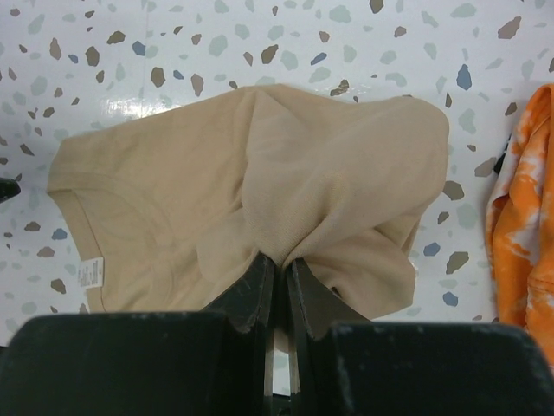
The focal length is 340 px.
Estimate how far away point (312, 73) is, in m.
0.313
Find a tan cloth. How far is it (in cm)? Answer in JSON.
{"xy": [196, 194], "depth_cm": 33.1}
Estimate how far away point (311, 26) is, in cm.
30.8
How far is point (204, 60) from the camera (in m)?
0.322
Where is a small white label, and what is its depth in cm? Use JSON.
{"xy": [91, 269], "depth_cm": 35.9}
